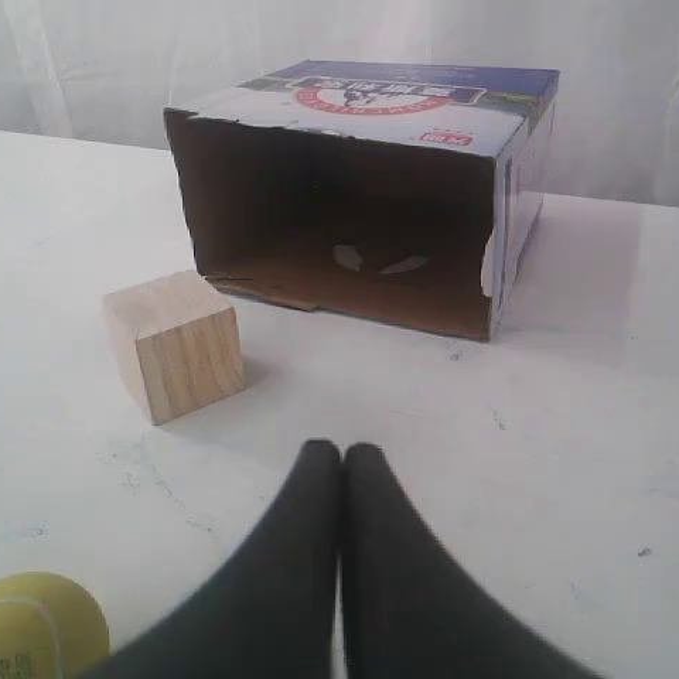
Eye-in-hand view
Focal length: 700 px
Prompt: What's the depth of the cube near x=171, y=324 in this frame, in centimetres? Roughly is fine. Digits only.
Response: 39

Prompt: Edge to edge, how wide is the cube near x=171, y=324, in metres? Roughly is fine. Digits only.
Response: 0.08

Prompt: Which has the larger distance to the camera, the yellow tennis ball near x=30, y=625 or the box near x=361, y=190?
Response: box

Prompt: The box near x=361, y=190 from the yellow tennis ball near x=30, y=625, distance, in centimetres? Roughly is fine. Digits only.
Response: 52

